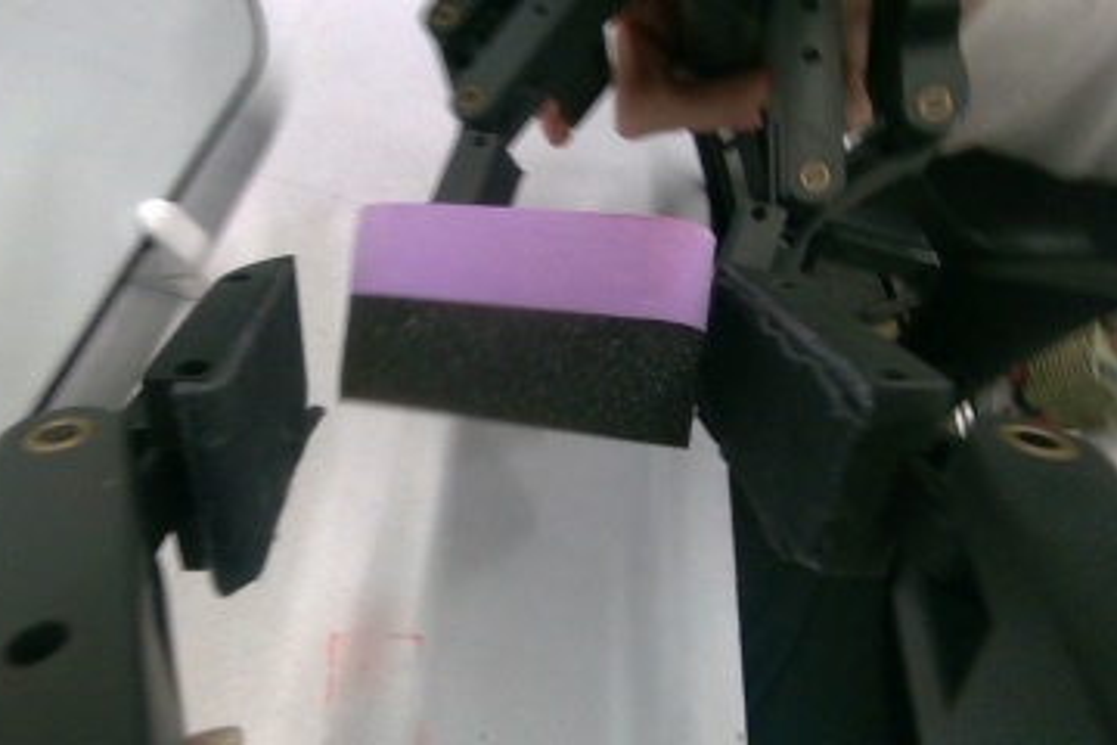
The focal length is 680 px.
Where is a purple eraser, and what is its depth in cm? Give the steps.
Pixel: (538, 259)
Edge pixels: (359, 241), (711, 275)
Apparent span = sqrt((711 - 359)^2 + (275 - 241)^2) = 354 px
Actual span ≈ 5.3 cm
Distance = focal length * actual span / apparent span = 680 * 5.3 / 354 = 10.2 cm
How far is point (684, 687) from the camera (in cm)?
18.6
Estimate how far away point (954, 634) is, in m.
0.07
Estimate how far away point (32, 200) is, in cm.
16.5
